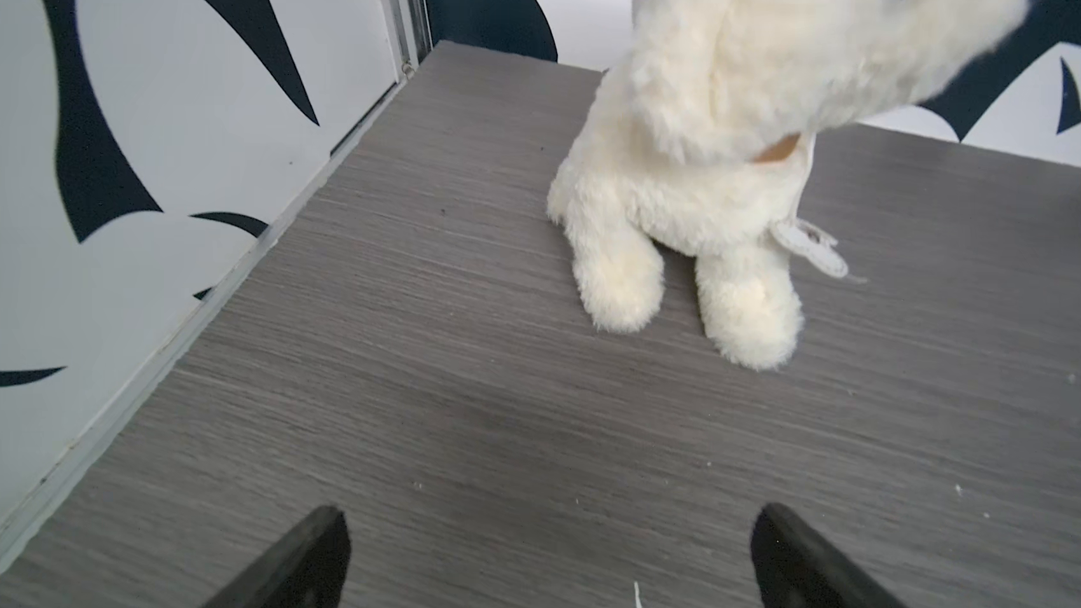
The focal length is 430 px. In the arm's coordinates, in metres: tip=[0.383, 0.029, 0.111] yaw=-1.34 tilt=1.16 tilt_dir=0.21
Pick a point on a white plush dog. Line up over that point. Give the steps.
White plush dog: pixel (804, 26)
Spot straight below the gripper: (529, 590)
Gap right in the picture ~ 0.058 m
Gap up in the picture ~ 0.087 m
Picture right, in the arm's axes = (cos(yaw), sin(yaw)) = (cos(-1.34), sin(-1.34)) = (0.229, -0.973)
Picture up, in the arm's axes = (-sin(yaw), cos(yaw)) = (0.973, 0.229)
Move = gap right * picture right + gap up * picture up = 0.058 * (0.229, -0.973) + 0.087 * (0.973, 0.229) = (0.098, -0.037) m
Target = tip + move = (0.383, 0.029) + (0.098, -0.037) = (0.481, -0.008) m
Length of the move = sqrt(0.098**2 + (-0.037)**2) = 0.105 m
Lined up before moving (within 0.02 m)? 0.105 >= 0.02, so no
